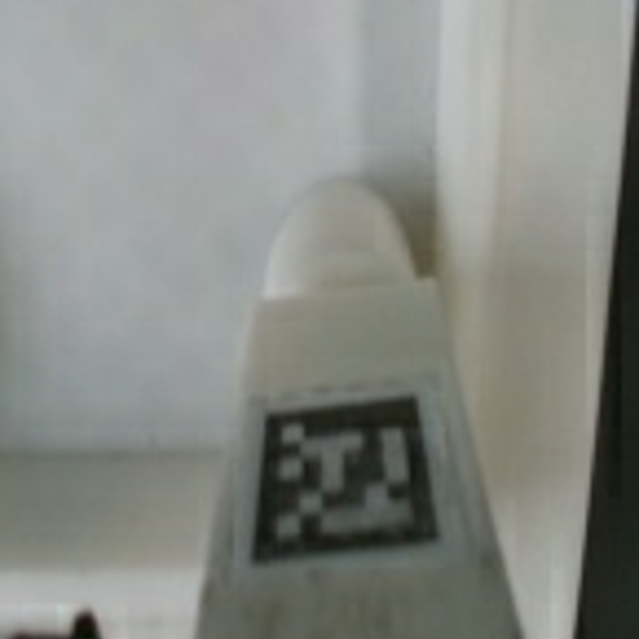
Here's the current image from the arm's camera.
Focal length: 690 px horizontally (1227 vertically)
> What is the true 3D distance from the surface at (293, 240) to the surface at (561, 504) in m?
About 0.058 m.
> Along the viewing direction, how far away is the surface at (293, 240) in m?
Roughly 0.134 m from the viewpoint.
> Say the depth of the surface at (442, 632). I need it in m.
Maybe 0.068 m.
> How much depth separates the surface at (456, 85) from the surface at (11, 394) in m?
0.031 m.
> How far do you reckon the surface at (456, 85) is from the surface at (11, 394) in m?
About 0.099 m apart.
